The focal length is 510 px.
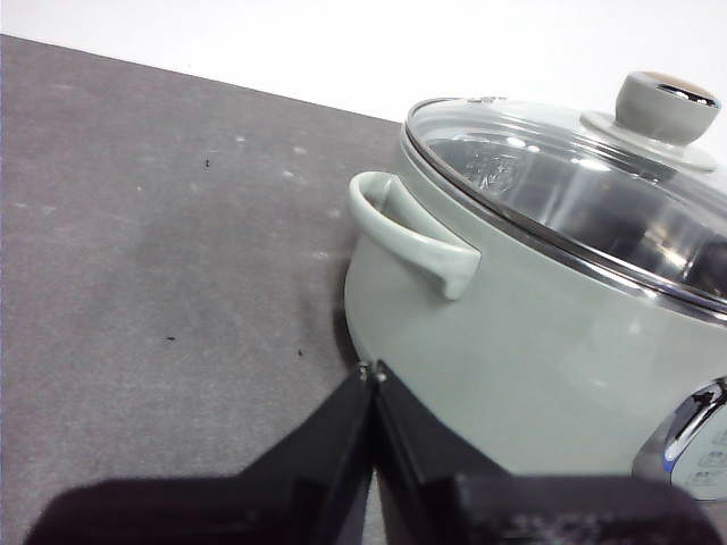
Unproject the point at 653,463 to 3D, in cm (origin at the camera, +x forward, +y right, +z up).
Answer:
(22.5, 12.2, -8.3)

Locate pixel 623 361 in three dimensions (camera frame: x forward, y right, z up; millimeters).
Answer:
(204, 99, -35)

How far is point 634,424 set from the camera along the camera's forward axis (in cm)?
21.5

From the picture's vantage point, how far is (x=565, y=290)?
0.20 meters

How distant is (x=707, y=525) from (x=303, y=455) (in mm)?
56

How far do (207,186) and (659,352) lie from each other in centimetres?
37.3

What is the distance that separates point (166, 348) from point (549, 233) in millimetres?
210

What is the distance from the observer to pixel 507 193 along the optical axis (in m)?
0.36

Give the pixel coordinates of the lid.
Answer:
(568, 182)

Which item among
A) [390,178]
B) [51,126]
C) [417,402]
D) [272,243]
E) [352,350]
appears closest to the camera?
[417,402]

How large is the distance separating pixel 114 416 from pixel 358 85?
0.62 m

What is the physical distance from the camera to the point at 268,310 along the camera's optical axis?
33.7cm

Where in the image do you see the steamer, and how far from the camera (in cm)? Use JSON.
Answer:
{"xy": [535, 342], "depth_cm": 21.4}

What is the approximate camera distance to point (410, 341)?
256 mm

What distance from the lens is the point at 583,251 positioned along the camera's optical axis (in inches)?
7.85

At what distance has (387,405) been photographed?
10.4cm

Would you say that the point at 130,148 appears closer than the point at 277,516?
No

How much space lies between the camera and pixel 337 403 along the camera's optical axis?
10.5 cm

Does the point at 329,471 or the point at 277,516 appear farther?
the point at 329,471
